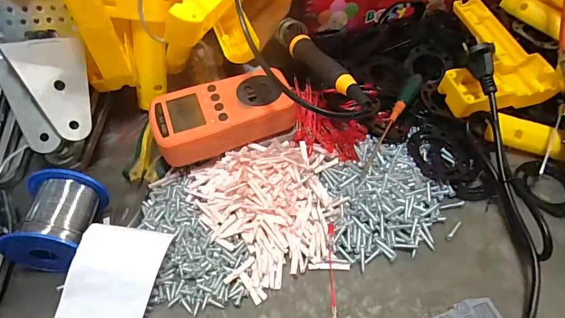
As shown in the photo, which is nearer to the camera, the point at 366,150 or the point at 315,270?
the point at 315,270

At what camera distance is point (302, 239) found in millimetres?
325

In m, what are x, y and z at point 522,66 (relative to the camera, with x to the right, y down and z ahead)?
(0.255, -0.098, 0.411)

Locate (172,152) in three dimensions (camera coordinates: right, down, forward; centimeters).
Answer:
(-9.4, -0.5, 33.2)

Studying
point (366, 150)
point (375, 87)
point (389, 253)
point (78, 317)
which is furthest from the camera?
point (375, 87)

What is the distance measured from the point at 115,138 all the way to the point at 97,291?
183 mm

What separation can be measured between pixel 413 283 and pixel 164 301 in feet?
0.65

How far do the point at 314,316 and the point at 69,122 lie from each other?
0.27 meters

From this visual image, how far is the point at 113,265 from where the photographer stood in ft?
0.95

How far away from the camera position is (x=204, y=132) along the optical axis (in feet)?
1.09

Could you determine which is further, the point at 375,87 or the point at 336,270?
the point at 375,87

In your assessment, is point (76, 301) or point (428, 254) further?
point (428, 254)

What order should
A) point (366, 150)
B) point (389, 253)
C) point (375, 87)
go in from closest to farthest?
point (389, 253) → point (366, 150) → point (375, 87)

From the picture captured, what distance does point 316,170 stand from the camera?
0.36 metres

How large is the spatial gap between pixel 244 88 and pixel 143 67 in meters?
0.13

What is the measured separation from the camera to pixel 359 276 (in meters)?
0.31

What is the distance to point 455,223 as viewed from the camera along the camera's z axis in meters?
0.34

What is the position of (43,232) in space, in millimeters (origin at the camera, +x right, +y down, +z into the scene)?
(-181, 56, 295)

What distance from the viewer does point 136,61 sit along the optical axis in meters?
0.41

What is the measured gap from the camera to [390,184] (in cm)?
34.2

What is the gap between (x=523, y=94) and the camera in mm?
377

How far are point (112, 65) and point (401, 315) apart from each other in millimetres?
329

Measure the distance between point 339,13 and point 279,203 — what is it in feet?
0.81
